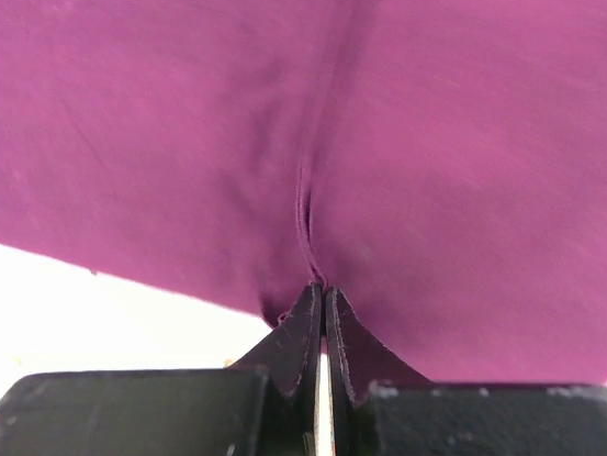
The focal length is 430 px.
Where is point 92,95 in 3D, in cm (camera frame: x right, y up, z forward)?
(-6.9, 4.4, 14.7)

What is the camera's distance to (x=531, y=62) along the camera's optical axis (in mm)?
127

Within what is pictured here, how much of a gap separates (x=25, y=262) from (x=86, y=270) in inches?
0.96

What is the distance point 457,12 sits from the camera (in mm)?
124

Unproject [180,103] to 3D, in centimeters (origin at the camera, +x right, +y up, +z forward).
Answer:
(-4.0, 4.0, 14.3)

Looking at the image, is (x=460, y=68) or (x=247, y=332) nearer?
(x=460, y=68)

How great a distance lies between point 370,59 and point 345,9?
1.6 cm

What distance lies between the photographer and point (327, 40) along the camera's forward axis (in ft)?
0.424

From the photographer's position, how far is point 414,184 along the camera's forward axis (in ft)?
0.470

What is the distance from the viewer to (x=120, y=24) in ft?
0.449

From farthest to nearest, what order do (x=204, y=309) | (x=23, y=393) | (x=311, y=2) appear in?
(x=204, y=309)
(x=311, y=2)
(x=23, y=393)

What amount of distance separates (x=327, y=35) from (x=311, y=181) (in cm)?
4.5

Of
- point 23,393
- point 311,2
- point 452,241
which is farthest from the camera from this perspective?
point 452,241

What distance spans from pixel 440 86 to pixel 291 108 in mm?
47

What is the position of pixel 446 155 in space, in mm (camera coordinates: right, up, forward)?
(47, 24, 139)

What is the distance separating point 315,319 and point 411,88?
0.252 ft

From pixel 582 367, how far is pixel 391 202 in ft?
0.327

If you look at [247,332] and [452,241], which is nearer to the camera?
[452,241]

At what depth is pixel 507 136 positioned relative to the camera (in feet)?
0.443

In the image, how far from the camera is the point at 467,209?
144 mm

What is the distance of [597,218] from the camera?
0.139 meters

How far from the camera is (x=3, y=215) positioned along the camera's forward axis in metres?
0.165

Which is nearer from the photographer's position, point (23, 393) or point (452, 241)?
point (23, 393)
